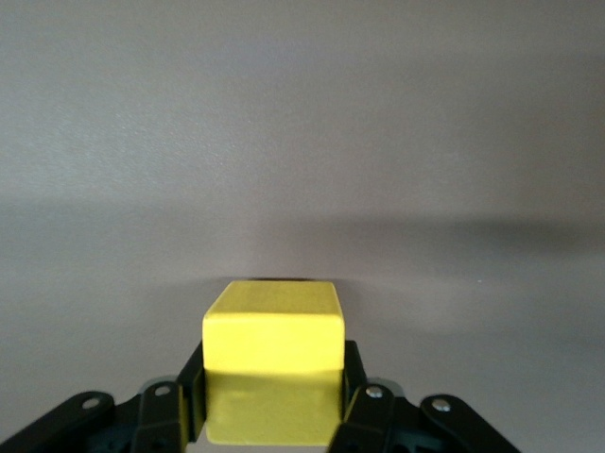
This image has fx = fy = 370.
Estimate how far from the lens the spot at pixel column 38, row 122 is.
approx. 0.180 m
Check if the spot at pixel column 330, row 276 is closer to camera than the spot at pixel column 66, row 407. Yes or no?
no
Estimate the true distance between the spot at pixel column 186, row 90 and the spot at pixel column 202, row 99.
approx. 0.009 m
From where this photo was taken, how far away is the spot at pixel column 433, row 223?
approx. 0.186 m
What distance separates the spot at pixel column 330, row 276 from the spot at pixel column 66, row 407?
approx. 0.120 m
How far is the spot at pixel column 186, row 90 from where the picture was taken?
approx. 0.179 m
